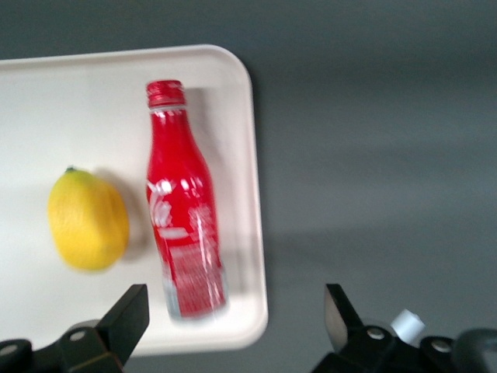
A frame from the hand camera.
To be horizontally centred in the wrist-camera photo, does the tray near (74,110) need to move right or left? right
which way does the tray near (74,110) need to move to get to the red coke bottle? left or right? right
Vertical direction only, in the image: which way is the red coke bottle from the tray near (74,110), up or down? down
Does the red coke bottle have a width above 30 mm? (yes/no) yes
